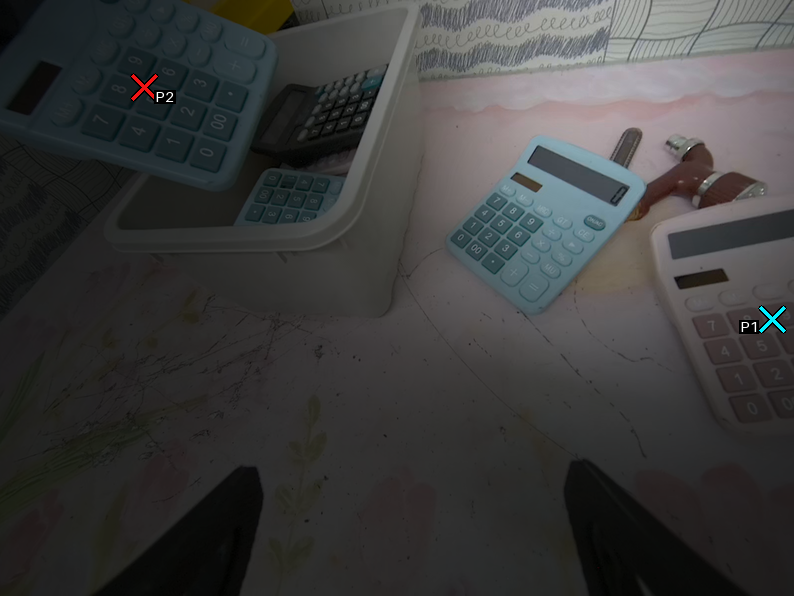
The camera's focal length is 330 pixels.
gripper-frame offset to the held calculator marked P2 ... 0.159 m to the left, 0.100 m up, 0.162 m forward.
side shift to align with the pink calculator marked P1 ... 0.243 m to the right.
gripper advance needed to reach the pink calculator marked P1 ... 0.132 m.
